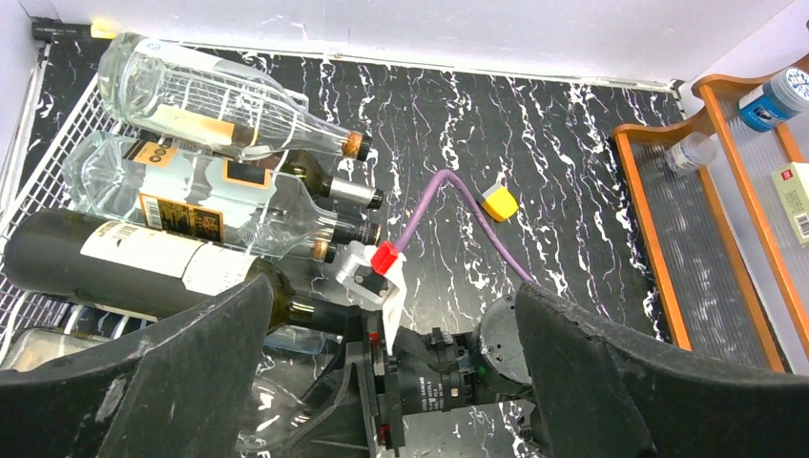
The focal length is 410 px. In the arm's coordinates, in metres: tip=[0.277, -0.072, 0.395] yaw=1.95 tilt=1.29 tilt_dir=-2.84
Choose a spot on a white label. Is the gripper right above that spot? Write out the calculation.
White label: pixel (143, 248)
Where the gripper would land: (310, 369)
Offset right in the picture ≈ -0.152 m
Offset up in the picture ≈ 0.077 m
Picture right, in the arm's axes = (cos(yaw), sin(yaw)) = (cos(1.95), sin(1.95)) = (-0.370, 0.929)
Picture up, in the arm's axes = (-sin(yaw), cos(yaw)) = (-0.929, -0.370)
Move = offset right * picture right + offset up * picture up = -0.152 * (-0.370, 0.929) + 0.077 * (-0.929, -0.370) = (-0.015, -0.170) m
Target = tip + move = (0.277, -0.072) + (-0.015, -0.170) = (0.262, -0.242) m
Length of the move = sqrt((-0.015)^2 + (-0.170)^2) = 0.171 m
Lined up (within 0.02 m)? 0.171 >= 0.02, so no
